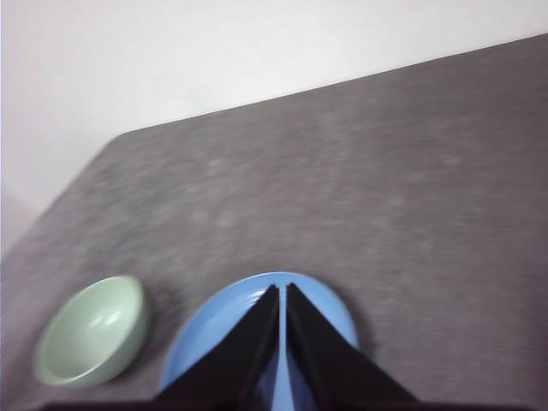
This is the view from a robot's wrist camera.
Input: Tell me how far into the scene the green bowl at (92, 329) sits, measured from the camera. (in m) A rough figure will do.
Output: 0.51 meters
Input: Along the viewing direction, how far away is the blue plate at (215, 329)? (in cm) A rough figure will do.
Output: 43 centimeters
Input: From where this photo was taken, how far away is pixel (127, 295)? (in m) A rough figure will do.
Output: 0.50 meters
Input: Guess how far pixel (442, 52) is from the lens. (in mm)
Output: 653 millimeters
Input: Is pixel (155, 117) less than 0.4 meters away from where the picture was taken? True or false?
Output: False
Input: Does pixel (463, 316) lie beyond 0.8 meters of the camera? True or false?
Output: False
